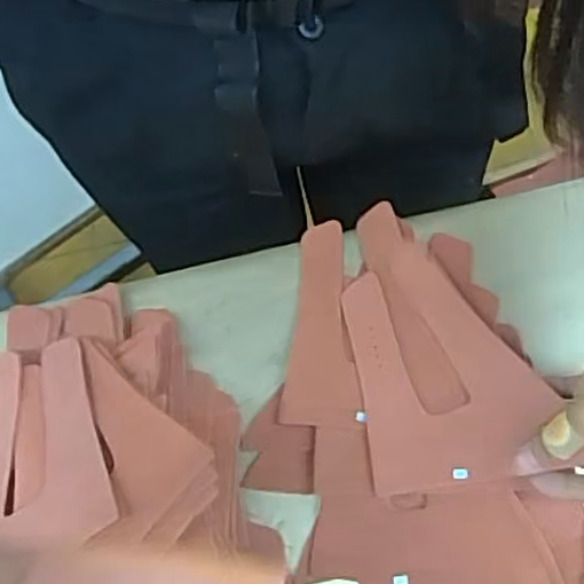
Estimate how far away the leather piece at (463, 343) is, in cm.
51.8
